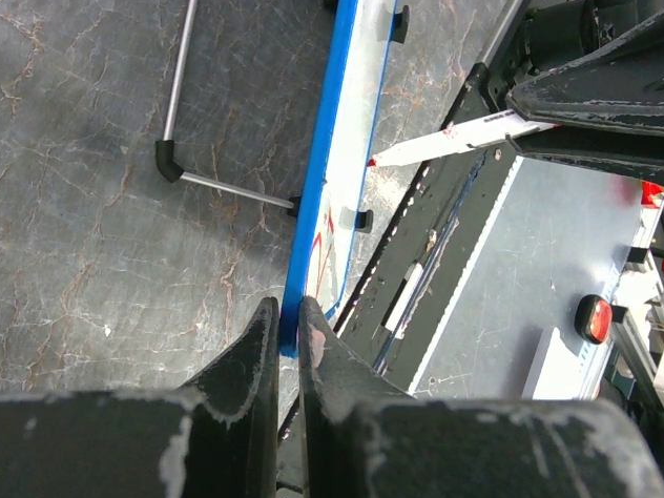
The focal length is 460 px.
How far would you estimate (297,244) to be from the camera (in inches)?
5.33

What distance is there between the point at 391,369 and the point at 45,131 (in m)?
0.33

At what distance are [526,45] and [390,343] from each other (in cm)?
34.1

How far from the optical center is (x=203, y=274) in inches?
11.50

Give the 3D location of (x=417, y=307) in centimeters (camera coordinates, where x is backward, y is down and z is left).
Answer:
(-44.1, 5.6, -8.0)

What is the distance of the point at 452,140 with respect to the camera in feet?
0.52

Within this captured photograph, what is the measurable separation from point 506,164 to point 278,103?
0.993 ft

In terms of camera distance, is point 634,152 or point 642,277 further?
point 642,277

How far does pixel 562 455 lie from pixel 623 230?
86.7cm

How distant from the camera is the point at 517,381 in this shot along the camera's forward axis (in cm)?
59.2

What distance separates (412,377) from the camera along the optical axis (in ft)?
1.47

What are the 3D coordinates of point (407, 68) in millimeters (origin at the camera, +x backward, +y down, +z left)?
(-397, -155, -64)

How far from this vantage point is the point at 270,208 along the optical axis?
32.1 centimetres

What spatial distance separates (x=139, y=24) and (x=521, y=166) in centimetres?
43.7

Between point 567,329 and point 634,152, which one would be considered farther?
point 567,329

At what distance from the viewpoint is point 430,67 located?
16.42 inches

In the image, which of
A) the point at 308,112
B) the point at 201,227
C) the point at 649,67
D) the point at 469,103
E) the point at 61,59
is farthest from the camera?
the point at 469,103

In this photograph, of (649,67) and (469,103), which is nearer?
(649,67)

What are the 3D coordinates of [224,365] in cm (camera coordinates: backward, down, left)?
(-8.8, 2.3, 2.1)

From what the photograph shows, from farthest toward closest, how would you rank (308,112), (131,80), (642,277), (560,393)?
1. (642,277)
2. (560,393)
3. (308,112)
4. (131,80)

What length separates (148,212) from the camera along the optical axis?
0.26 metres

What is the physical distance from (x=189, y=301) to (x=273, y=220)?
8.2 centimetres

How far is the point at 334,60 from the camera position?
136 mm
